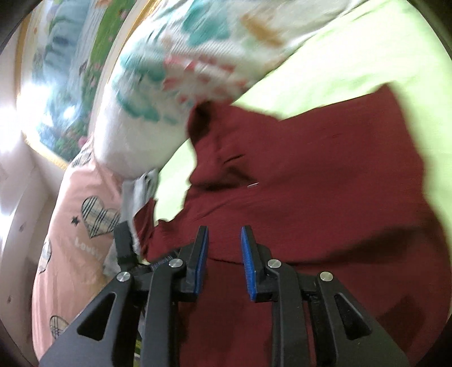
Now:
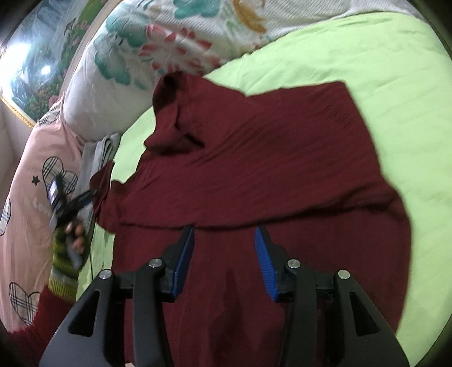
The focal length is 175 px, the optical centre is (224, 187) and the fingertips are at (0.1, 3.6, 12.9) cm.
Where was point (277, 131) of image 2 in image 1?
[319, 156]
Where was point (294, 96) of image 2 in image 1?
[335, 114]
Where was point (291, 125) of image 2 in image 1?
[331, 148]
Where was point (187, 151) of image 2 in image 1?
[234, 186]
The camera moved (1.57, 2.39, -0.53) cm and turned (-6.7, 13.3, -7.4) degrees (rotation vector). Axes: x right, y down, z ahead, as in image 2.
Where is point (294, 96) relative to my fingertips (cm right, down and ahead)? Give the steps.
Match in image 1: (335, 114)
Lens distortion: too large to triangulate
Depth ≈ 20.5 cm
Right of the camera ≈ 9.6 cm
Down from the camera ≈ -12.5 cm
From the fingertips = (right, down, depth) - fingertips = (9.6, -12.5, 20.5) - (0.1, 3.6, 12.9) = (9.5, -16.1, 7.6) cm
Would closing now pinch that exact spot? no
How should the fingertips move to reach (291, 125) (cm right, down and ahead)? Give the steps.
Match in image 1: (331, 148)
Lens distortion: too large to triangulate
Depth ≈ 17.8 cm
Right of the camera ≈ 7.4 cm
Down from the camera ≈ -6.9 cm
From the fingertips = (right, down, depth) - fingertips = (7.4, -6.9, 17.8) - (0.1, 3.6, 12.9) = (7.3, -10.5, 4.9) cm
Would closing now pinch that exact spot? no
